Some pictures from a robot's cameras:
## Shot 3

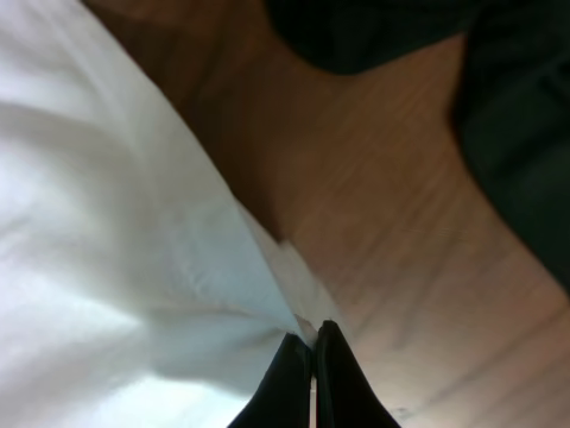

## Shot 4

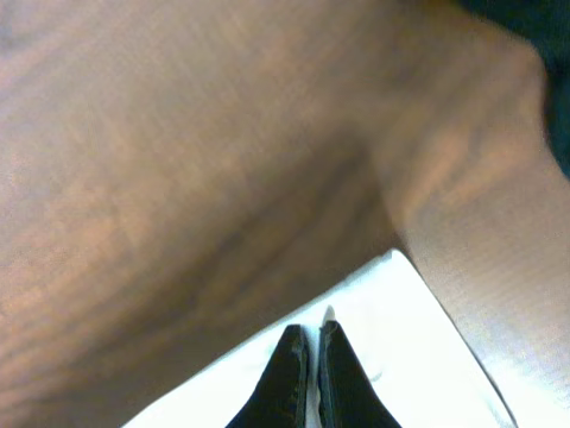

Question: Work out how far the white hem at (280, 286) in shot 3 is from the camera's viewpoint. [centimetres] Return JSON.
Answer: {"answer_cm": 21.5}

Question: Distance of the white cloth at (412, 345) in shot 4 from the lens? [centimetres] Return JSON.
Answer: {"answer_cm": 19.6}

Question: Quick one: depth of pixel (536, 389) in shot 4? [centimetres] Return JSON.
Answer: {"answer_cm": 17.9}

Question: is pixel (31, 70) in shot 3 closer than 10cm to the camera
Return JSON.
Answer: {"answer": false}

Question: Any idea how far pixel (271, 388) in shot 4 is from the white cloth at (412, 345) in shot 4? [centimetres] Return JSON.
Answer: {"answer_cm": 15.4}

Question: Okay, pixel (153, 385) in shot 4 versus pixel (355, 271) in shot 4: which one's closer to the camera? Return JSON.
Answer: {"answer": "pixel (355, 271) in shot 4"}

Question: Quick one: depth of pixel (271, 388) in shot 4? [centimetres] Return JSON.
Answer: {"answer_cm": 6.4}

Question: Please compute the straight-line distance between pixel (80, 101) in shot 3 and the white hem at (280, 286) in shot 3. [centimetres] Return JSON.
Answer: {"answer_cm": 14.8}

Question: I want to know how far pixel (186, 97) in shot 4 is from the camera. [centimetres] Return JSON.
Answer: {"answer_cm": 24.2}

